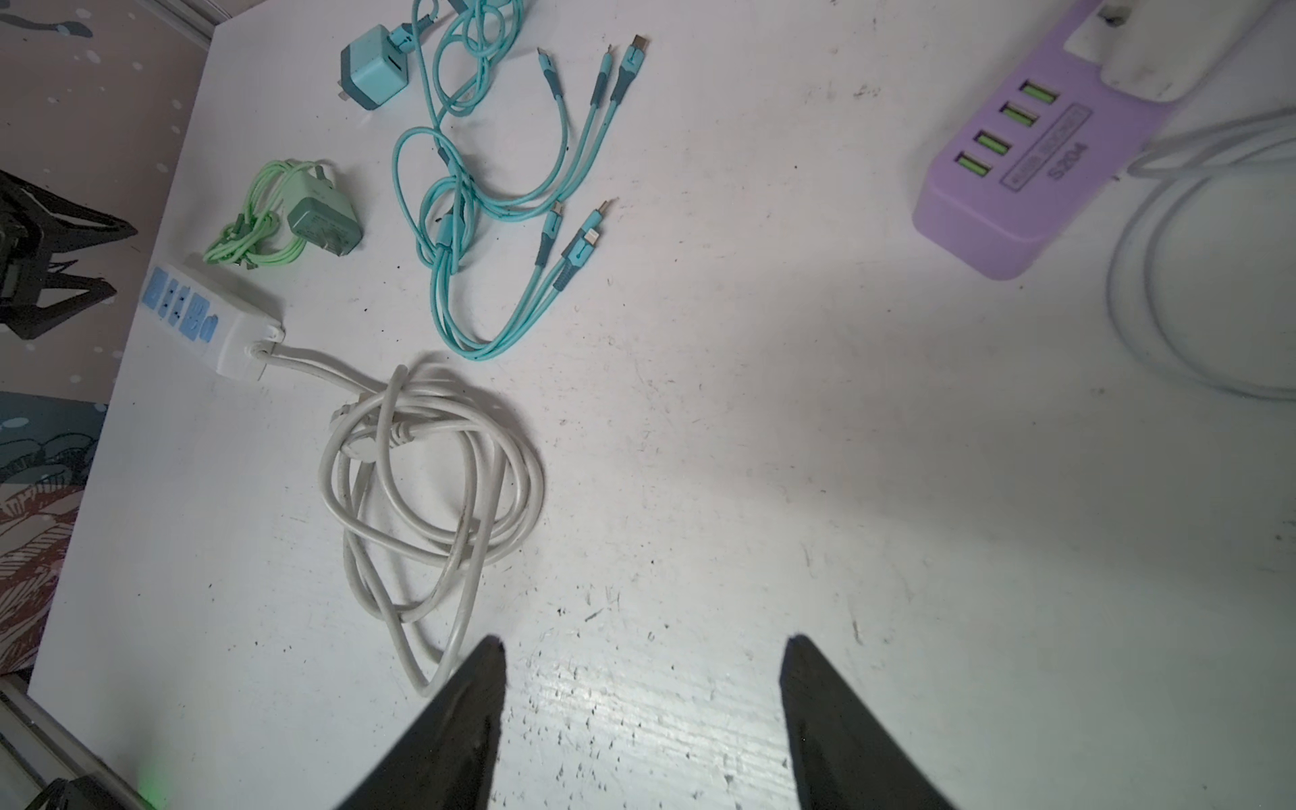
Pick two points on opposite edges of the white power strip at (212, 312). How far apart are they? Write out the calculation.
Real span ≈ 5.7 cm
Edge pixels: (189, 349), (227, 290)
Span in pixels = √((227 − 189)² + (349 − 290)²) = 70 px
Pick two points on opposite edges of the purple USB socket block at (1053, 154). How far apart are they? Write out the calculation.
Real span ≈ 5.0 cm
Edge pixels: (991, 97), (1096, 193)
Span in pixels = √((1096 − 991)² + (193 − 97)²) = 142 px
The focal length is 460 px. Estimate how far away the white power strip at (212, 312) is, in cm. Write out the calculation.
Depth = focal length × real span ÷ span in pixels = 460 × 5.7 ÷ 70 = 37.5 cm
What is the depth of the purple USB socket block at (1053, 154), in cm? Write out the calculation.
Depth = focal length × real span ÷ span in pixels = 460 × 5.0 ÷ 142 = 16.2 cm
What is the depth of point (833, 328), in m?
0.208
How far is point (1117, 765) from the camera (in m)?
0.149
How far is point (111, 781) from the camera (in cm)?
35.9
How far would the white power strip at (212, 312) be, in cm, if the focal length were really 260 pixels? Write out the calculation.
Depth = focal length × real span ÷ span in pixels = 260 × 5.7 ÷ 70 = 21.2 cm
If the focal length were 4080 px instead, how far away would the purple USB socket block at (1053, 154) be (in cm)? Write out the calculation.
Depth = focal length × real span ÷ span in pixels = 4080 × 5.0 ÷ 142 = 143.7 cm
